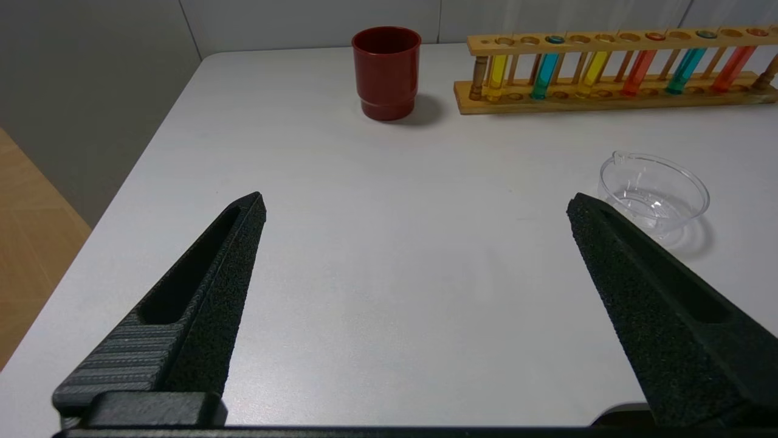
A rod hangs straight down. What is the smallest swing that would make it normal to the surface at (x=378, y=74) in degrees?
roughly 88 deg
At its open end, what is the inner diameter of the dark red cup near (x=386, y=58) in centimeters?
roughly 7.3cm
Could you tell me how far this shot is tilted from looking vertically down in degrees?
roughly 41 deg
